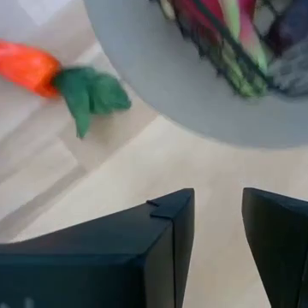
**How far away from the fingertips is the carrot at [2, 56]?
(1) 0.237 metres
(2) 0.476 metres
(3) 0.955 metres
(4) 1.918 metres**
1

